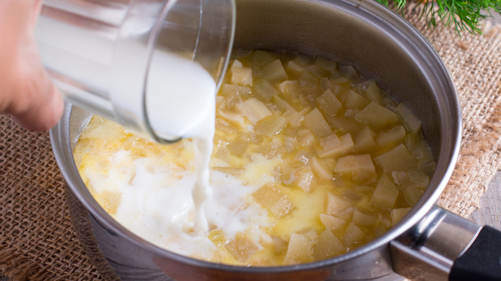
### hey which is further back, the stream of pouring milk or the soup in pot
The soup in pot is the more distant one.

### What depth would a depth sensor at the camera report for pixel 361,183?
Looks like 35.5cm.

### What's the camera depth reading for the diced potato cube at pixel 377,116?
About 37.4cm from the camera.

